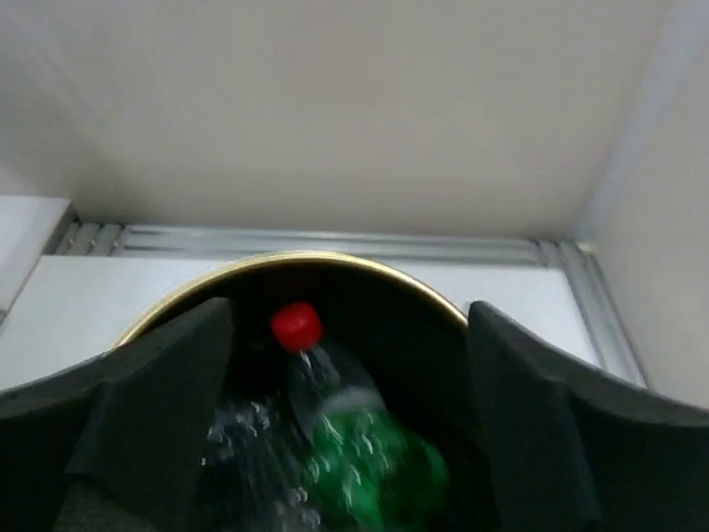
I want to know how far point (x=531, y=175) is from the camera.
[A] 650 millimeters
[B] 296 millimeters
A
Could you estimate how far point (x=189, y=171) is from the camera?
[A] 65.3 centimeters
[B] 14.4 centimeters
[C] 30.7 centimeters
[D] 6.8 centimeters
A
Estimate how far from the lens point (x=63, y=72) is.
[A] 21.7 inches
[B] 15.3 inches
A
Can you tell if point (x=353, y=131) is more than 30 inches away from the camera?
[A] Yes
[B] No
B
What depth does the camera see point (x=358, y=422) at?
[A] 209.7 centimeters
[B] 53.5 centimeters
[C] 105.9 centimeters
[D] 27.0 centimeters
D
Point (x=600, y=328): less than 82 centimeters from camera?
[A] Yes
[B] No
A
